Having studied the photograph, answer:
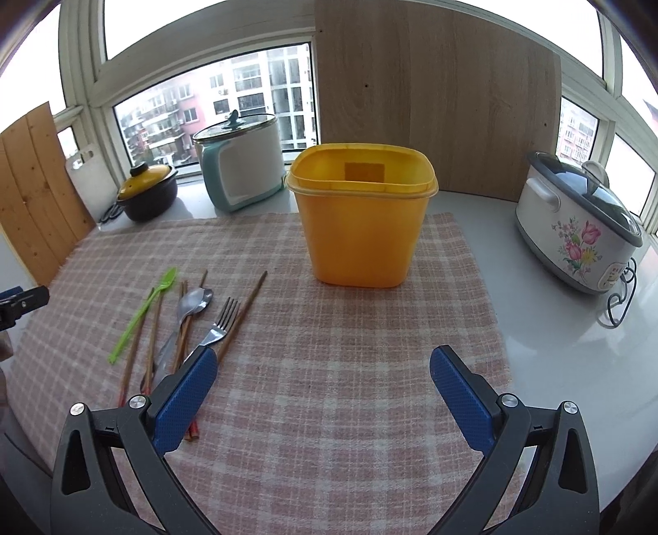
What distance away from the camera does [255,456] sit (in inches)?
6.89

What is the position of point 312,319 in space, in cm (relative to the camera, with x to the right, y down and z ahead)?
(-1.3, 5.0, 27.6)

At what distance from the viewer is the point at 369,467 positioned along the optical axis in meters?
0.165

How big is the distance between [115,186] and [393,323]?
872 mm

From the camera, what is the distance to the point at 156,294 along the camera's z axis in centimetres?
30.9

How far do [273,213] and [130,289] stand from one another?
0.284 meters

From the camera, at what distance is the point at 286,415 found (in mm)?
203

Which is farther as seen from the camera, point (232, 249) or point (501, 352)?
point (232, 249)

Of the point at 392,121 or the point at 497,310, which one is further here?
the point at 392,121

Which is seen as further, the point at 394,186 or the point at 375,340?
the point at 375,340

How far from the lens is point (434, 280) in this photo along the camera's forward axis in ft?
0.991

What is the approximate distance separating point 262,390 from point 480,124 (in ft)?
1.861

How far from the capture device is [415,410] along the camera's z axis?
0.196 m

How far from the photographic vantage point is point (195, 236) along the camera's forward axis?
0.403 meters

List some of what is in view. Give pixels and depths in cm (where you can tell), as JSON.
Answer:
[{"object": "floral rice cooker", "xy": [576, 222]}, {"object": "empty yellow container", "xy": [360, 218], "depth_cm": 21.9}, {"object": "green spoon", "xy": [137, 315], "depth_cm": 28.0}]

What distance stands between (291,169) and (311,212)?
50 mm

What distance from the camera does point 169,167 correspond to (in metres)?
0.490

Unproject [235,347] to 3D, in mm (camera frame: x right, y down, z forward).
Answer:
(-96, 80, 255)
